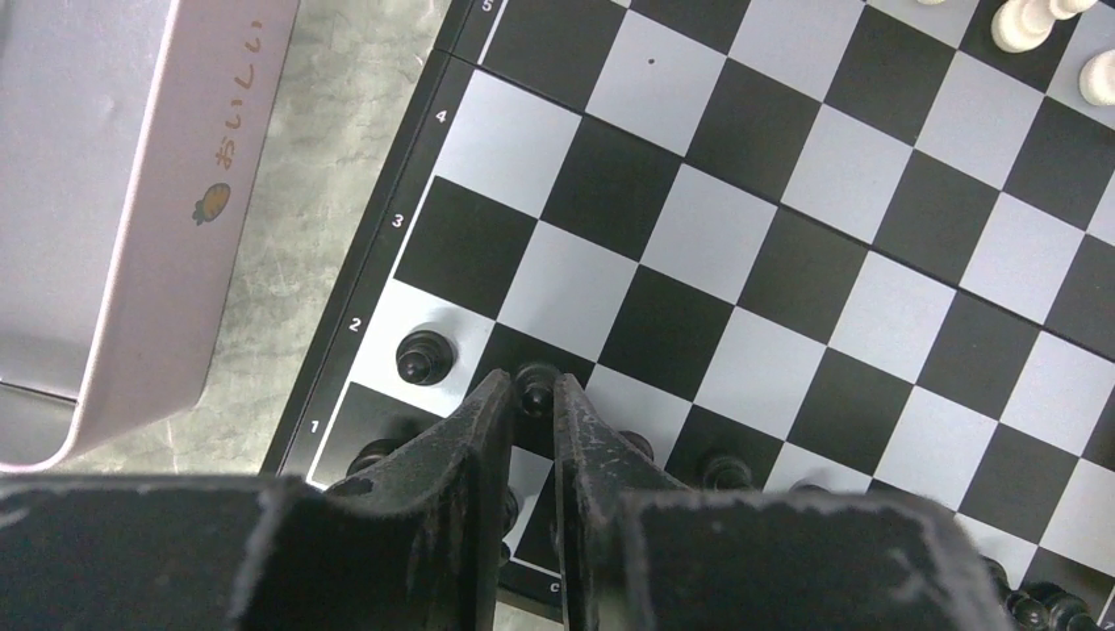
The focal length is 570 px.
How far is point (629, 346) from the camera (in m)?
0.17
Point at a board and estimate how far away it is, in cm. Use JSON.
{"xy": [752, 207], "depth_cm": 16.6}
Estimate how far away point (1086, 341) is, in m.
0.18
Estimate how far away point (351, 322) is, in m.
0.16
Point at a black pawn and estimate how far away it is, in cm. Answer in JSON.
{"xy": [424, 355], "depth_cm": 15.8}
